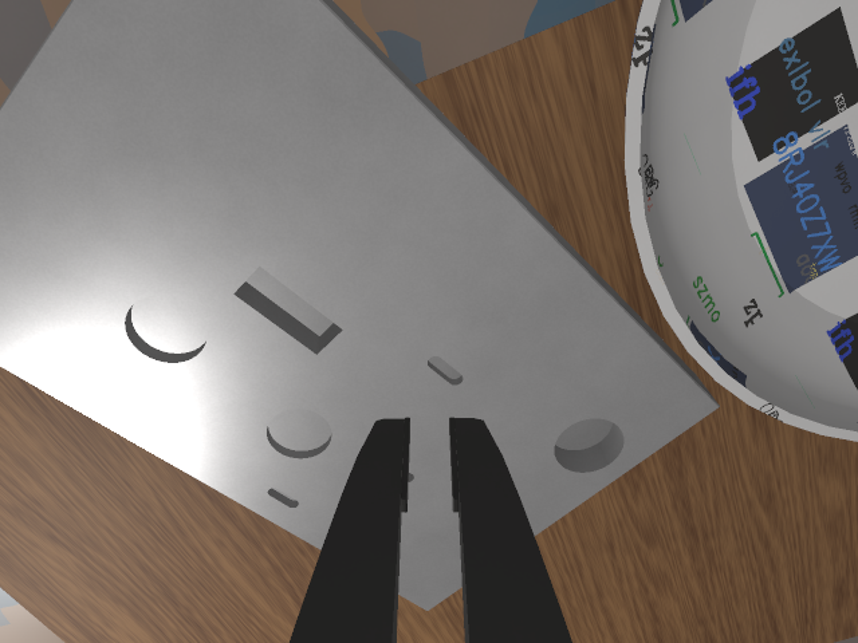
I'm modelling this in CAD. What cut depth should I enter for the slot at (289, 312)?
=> 1.1 centimeters.
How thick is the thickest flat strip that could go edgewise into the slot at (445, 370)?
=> 0.5 centimeters.
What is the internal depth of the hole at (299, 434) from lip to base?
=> 0.4 centimeters.
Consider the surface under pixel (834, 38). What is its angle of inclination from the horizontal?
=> 0°.
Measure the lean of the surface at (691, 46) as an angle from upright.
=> 68°.
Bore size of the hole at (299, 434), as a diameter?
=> 2.2 centimeters.
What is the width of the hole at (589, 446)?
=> 2.5 centimeters.
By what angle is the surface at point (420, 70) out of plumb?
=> 90°.
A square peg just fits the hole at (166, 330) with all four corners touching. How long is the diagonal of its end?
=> 2.4 centimeters.
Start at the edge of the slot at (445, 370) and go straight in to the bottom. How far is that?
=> 0.3 centimeters.
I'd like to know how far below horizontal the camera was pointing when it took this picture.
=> 60°.
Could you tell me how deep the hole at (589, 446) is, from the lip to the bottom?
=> 1.2 centimeters.
